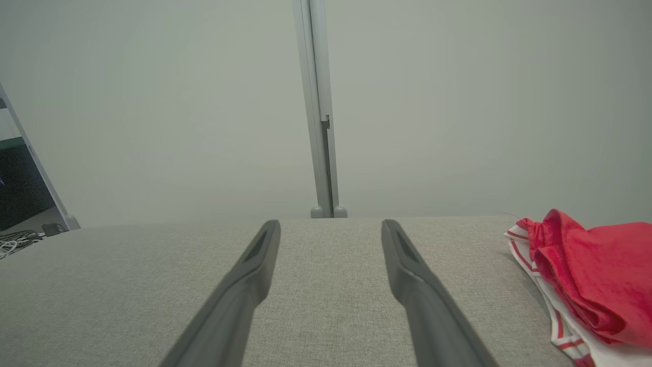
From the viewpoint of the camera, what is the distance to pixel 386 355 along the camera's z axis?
7.61 inches

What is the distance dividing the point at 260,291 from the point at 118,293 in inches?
12.16

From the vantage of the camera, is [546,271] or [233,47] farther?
[233,47]

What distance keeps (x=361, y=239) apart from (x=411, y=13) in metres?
0.513

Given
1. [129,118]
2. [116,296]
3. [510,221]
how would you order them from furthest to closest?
[129,118] → [510,221] → [116,296]

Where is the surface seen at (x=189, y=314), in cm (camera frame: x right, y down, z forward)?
(-13.5, 10.8, 24.6)

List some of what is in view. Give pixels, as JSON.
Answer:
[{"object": "dark screen", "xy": [20, 188]}]

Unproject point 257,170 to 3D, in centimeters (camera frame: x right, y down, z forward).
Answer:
(-20.2, -10.1, 74.5)

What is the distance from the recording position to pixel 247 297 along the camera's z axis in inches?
2.87

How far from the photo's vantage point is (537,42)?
1.693 feet

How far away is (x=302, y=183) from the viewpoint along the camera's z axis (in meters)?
0.743

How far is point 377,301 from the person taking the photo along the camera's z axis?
9.51 inches

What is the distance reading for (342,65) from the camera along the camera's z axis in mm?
597

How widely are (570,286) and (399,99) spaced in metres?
0.522

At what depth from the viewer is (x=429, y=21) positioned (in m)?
0.533

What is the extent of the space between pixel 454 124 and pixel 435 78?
117 mm

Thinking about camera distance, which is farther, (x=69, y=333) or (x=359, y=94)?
(x=359, y=94)

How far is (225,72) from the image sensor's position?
0.642 metres
